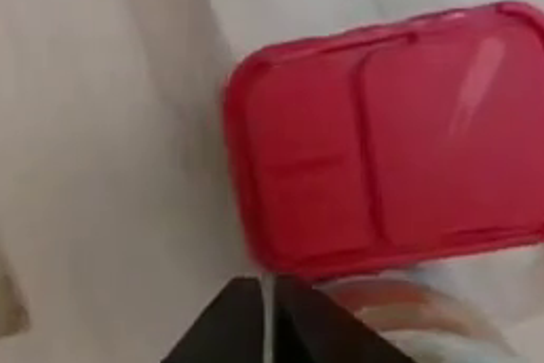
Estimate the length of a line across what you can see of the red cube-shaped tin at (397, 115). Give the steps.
True size ~ 4.6 cm
Endpoints: (383, 26), (422, 261)
Size in pixels = sqrt((422 - 383)**2 + (261 - 26)**2) = 238 px
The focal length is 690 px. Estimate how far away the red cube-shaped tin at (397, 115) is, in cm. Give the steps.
Depth = focal length * true size / size in pixels = 690 * 4.6 / 238 = 13.3 cm
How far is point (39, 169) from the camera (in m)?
0.226
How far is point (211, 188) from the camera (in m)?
0.220
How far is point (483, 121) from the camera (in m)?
0.126
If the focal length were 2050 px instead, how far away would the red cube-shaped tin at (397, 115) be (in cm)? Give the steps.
Depth = focal length * true size / size in pixels = 2050 * 4.6 / 238 = 39.6 cm
